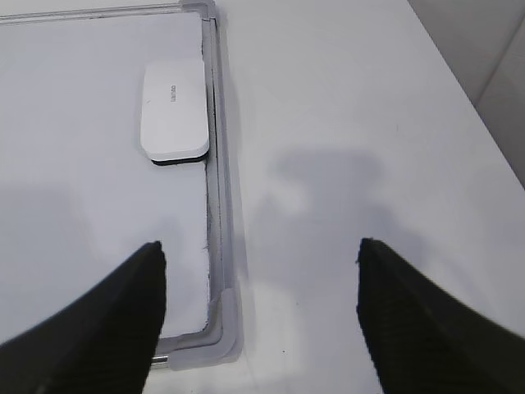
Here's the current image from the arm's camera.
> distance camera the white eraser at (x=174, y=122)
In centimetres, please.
About 37.1 centimetres from the camera.
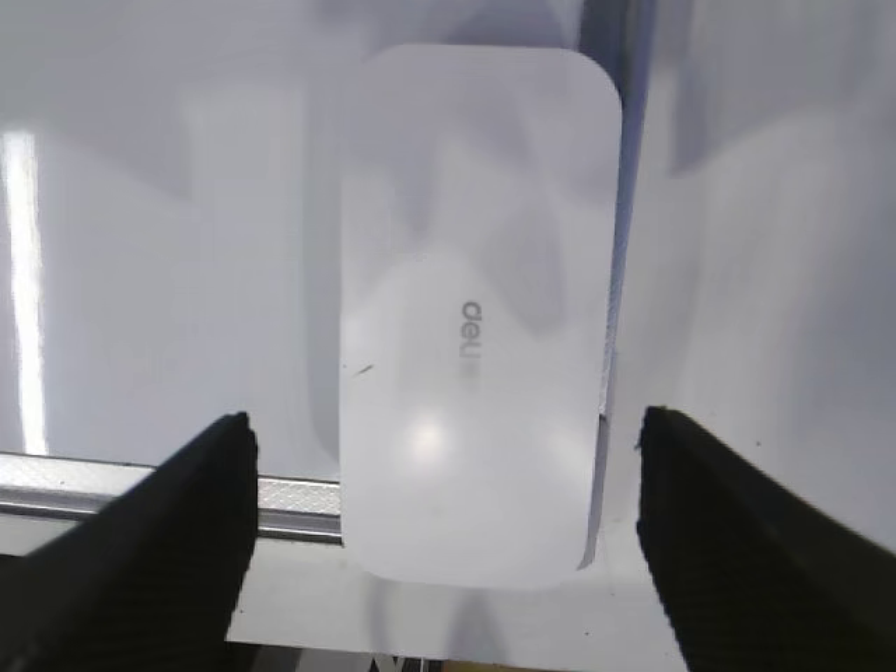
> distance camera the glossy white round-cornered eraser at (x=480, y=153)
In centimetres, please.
About 15.4 centimetres from the camera.
